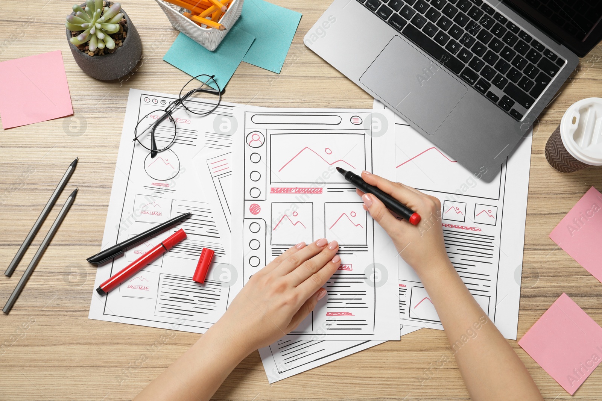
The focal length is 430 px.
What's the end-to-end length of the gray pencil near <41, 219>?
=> 0.168 m.
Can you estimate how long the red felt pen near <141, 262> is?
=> 0.127 m.
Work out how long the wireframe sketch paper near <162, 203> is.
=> 0.289 m.
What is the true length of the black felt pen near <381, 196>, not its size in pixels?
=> 0.118 m.
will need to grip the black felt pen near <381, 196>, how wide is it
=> 0.010 m.
